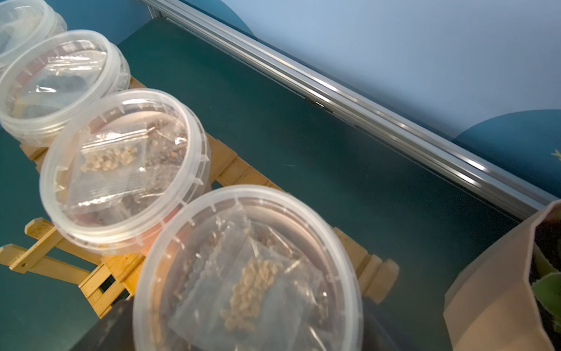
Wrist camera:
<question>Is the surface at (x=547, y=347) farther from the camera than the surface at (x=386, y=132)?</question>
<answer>no</answer>
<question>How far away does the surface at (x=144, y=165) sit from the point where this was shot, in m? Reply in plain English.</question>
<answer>It's roughly 0.106m from the lens.</answer>
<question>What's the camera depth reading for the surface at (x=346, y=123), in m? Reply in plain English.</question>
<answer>Estimated at 0.539m.</answer>
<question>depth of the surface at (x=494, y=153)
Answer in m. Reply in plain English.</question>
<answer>Roughly 0.424m from the viewpoint.</answer>
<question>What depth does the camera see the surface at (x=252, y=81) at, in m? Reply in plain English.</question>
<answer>It's about 0.594m away.</answer>
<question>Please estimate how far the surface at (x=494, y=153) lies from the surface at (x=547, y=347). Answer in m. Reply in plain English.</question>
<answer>They're about 0.260m apart.</answer>
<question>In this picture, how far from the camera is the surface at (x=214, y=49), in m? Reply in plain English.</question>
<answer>Estimated at 0.644m.</answer>
